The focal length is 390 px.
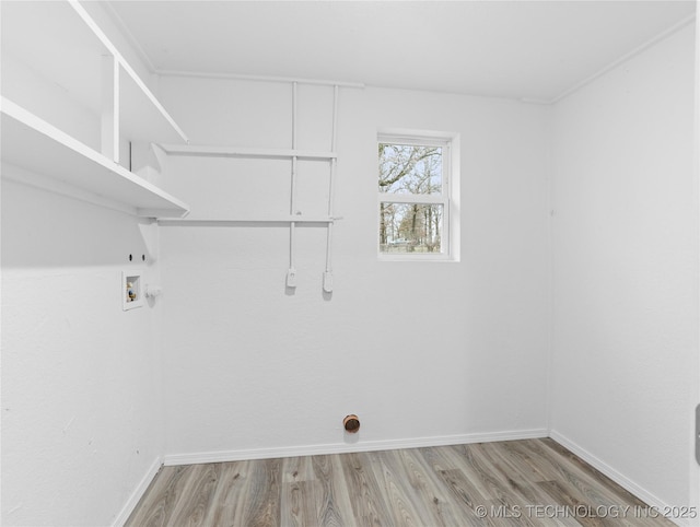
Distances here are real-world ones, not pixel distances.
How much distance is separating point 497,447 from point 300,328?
1.46m

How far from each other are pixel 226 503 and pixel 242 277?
116cm

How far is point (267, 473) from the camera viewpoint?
213 centimetres

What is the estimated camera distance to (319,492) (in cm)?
196

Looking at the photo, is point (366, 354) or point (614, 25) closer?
point (614, 25)

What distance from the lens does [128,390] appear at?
1.82m

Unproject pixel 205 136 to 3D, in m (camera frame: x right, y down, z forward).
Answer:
(-0.84, -0.74, 2.24)

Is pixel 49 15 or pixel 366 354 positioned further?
pixel 366 354

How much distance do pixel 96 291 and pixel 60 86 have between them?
749 mm

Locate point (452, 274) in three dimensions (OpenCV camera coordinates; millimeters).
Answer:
(660, 74, 2492)

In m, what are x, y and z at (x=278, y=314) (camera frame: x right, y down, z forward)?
(-0.43, 0.30, 2.31)

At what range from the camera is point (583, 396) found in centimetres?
231

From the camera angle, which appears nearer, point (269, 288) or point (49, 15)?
point (49, 15)

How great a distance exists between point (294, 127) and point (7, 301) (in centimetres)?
165

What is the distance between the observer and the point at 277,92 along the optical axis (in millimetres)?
2301

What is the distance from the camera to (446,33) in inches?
72.7

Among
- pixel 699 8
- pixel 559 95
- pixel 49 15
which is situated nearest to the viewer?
pixel 699 8

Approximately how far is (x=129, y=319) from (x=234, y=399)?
2.57ft

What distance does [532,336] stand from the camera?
2.58m

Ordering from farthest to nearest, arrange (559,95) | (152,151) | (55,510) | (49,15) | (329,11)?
(559,95) → (152,151) → (329,11) → (55,510) → (49,15)

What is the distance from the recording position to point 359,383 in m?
2.39

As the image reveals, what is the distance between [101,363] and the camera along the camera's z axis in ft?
5.15

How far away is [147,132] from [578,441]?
116 inches
